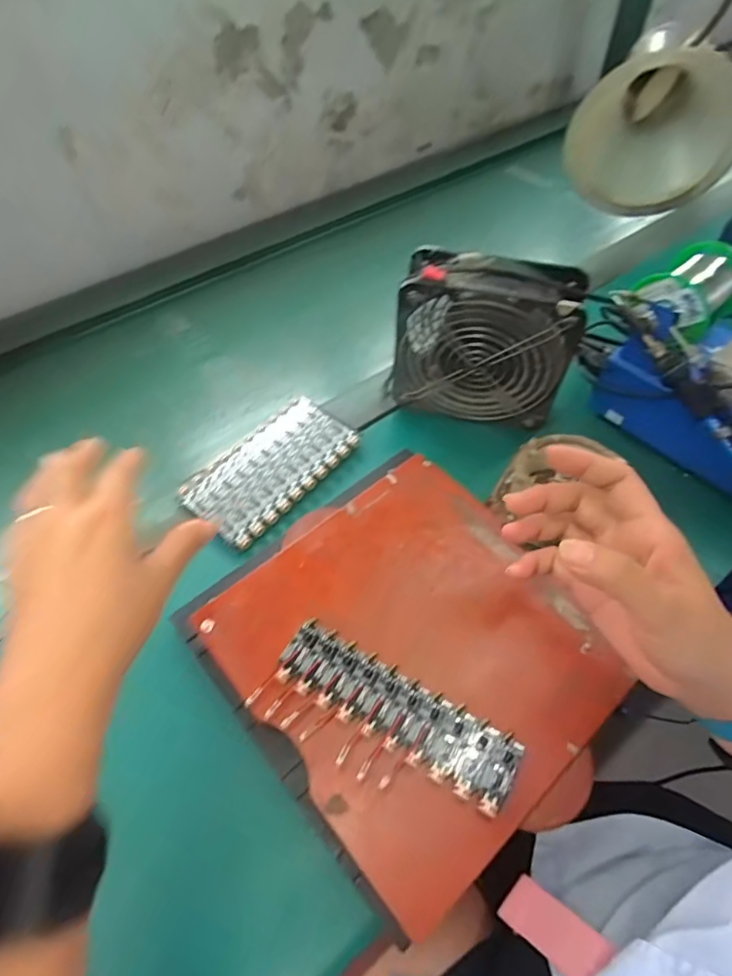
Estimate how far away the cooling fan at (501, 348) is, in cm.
48.3
